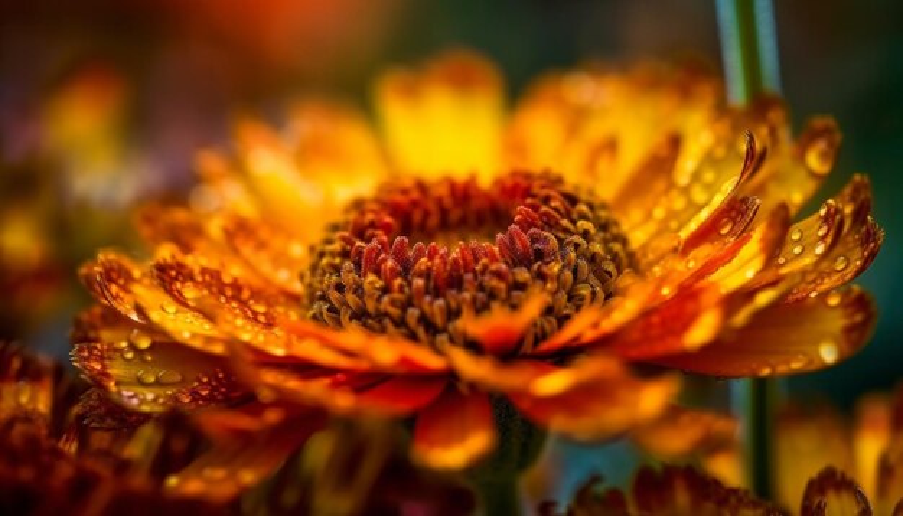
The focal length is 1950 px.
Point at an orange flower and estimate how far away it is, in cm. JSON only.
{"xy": [489, 255], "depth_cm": 15.1}
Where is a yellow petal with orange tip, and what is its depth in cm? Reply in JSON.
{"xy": [788, 339], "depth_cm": 13.7}
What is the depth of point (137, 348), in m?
0.145
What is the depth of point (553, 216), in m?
0.158
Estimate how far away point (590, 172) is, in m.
0.176
